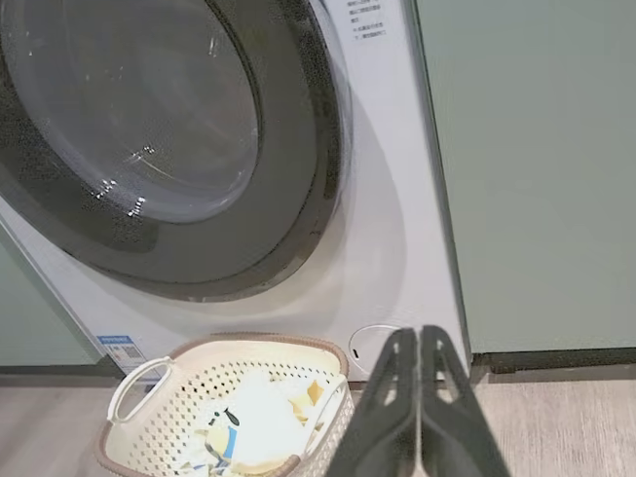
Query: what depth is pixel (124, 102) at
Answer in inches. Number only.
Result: 23.9
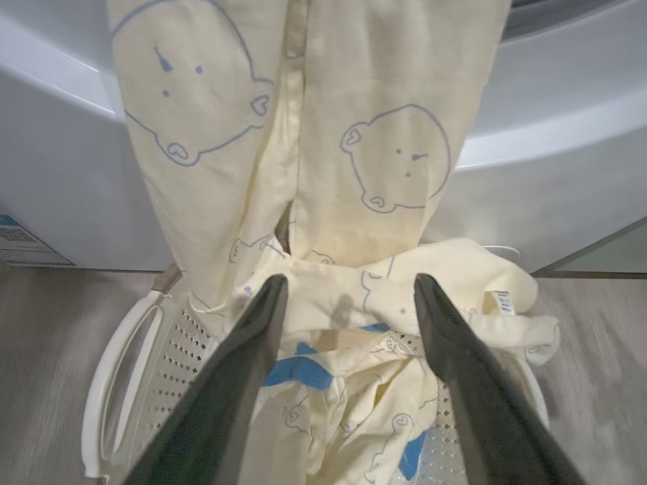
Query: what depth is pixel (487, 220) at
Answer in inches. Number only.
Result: 10.1
